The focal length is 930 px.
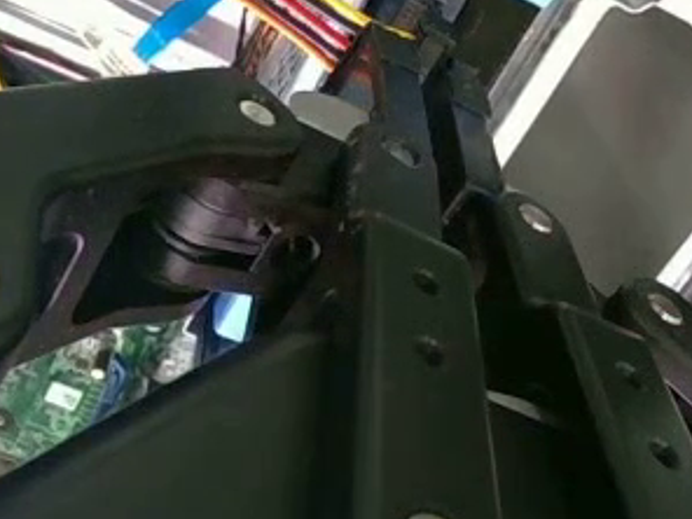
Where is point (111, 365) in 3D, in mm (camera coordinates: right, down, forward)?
(-93, 41, 375)

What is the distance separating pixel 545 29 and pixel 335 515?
12.2cm

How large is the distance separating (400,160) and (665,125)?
133 mm

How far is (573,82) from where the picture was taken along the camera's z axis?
300 mm

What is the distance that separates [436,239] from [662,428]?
0.03 m

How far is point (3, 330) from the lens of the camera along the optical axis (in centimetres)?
7.2

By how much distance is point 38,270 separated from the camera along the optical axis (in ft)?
0.26

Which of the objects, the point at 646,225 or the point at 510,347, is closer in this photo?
the point at 510,347

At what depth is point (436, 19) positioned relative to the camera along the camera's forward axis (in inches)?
6.41

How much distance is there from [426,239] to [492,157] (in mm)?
45

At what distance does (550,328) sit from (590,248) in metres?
0.15

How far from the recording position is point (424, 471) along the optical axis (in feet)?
0.24

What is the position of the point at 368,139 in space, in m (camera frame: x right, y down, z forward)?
(0.003, -0.016, 0.125)

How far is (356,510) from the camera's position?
0.07 m

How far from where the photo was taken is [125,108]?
0.10m

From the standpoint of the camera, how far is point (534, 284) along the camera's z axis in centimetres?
11.6

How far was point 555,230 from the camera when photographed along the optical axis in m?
0.13

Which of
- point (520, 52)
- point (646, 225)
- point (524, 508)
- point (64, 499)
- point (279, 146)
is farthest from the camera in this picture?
point (646, 225)

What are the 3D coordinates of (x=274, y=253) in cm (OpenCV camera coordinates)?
(-0.9, -0.1, 12.0)

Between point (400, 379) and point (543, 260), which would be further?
point (543, 260)

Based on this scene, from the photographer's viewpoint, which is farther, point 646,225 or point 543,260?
point 646,225

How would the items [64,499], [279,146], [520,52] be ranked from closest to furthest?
[64,499] → [279,146] → [520,52]

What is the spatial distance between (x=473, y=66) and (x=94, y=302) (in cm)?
8.4
